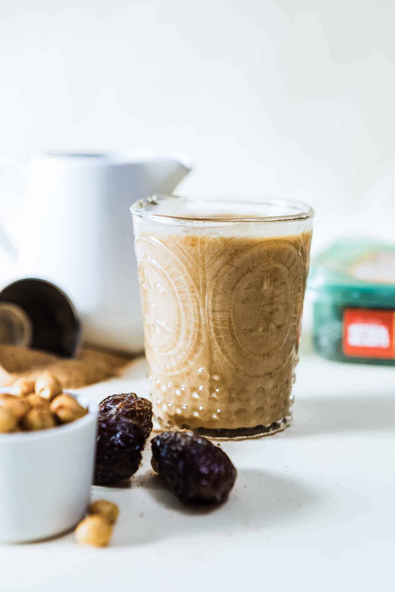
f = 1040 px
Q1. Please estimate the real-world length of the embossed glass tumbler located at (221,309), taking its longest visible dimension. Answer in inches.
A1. roughly 4 inches

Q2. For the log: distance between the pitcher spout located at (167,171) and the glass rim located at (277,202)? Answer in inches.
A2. roughly 3 inches

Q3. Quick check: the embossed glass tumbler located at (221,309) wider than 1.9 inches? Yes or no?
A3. yes

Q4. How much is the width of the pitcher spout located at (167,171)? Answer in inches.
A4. roughly 1 inch

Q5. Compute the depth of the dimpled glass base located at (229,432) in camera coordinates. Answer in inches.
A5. roughly 18 inches

